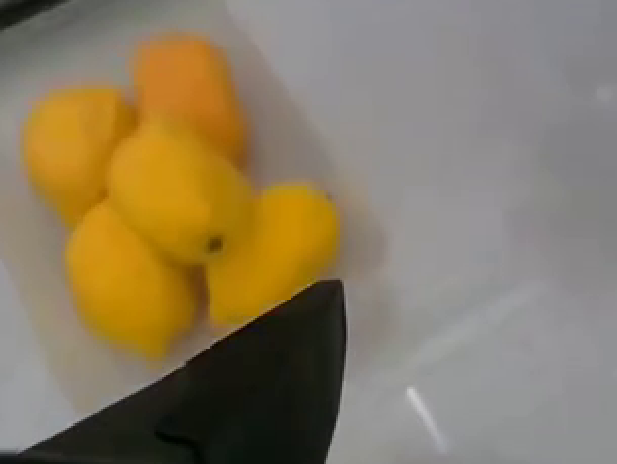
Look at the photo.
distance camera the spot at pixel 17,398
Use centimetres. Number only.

32.5

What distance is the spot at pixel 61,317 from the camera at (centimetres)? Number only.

33.5

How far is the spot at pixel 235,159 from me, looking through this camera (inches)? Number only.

13.0

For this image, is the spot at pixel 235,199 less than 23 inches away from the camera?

Yes

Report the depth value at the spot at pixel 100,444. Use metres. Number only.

0.062

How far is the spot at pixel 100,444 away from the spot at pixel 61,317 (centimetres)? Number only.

29.0

